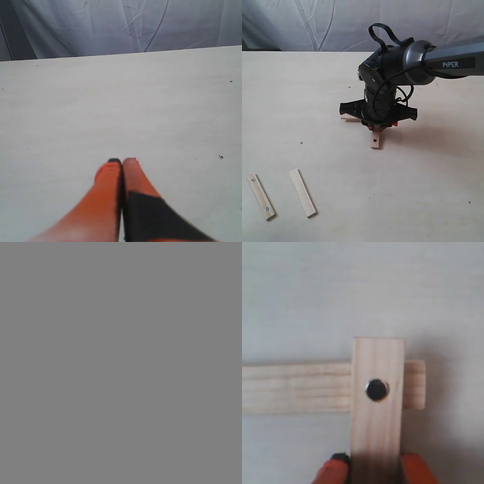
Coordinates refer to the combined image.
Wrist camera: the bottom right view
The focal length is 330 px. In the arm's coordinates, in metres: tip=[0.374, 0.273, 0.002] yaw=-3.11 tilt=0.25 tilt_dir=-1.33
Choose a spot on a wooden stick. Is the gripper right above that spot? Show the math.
Wooden stick: pixel (376, 418)
Spot straight below the gripper: (375, 477)
Error right in the image: about 0.001 m
Error up in the image: about 0.024 m
Image right, in the arm's axes = (cos(yaw), sin(yaw)) = (cos(-3.11), sin(-3.11)) = (-1.000, -0.032)
Image up, in the arm's axes = (-sin(yaw), cos(yaw)) = (0.032, -1.000)
Move = error right * image right + error up * image up = 0.001 * (-1.000, -0.032) + 0.024 * (0.032, -1.000) = (0.000, -0.024) m
Goal = tip + move = (0.374, 0.273) + (0.000, -0.024) = (0.374, 0.249) m
Length of the move = sqrt(0.000^2 + (-0.024)^2) = 0.024 m
Lined up (within 0.02 m)? 0.024 >= 0.02, so no
